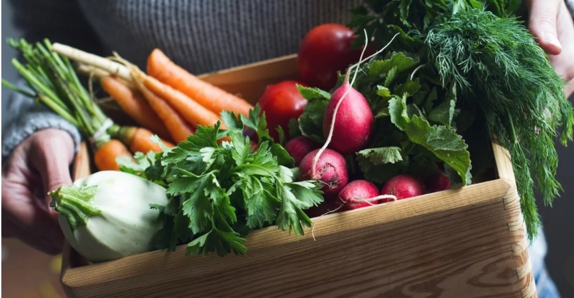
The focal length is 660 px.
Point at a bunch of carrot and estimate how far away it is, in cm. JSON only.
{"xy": [160, 93], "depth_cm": 72.7}
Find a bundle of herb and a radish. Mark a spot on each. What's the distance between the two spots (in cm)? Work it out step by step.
Bundle of herb: at (225, 188), depth ≈ 48.9 cm
Radish: at (351, 113), depth ≈ 51.7 cm
Gap across the image ≈ 11.1 cm
Depth gap = 51.7 − 48.9 = 2.8 cm
Distance = √(gap across the image² + depth gap²) = √(11.1² + 2.8²) = 11.4 cm
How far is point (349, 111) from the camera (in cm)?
51.8
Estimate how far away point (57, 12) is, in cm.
84.9
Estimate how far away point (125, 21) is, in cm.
76.5
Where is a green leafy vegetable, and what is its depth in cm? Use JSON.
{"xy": [508, 95], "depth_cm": 51.8}
